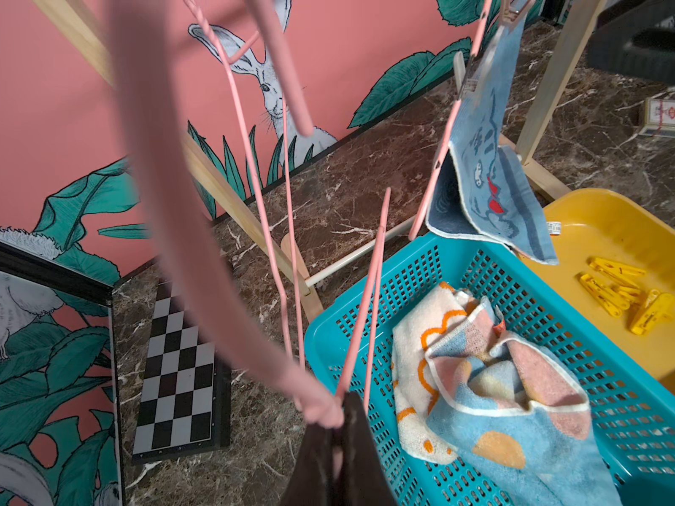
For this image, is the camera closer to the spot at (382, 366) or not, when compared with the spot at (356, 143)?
yes
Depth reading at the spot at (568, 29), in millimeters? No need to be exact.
319 millimetres
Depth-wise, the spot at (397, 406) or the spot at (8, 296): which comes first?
the spot at (397, 406)
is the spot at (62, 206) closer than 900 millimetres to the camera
yes
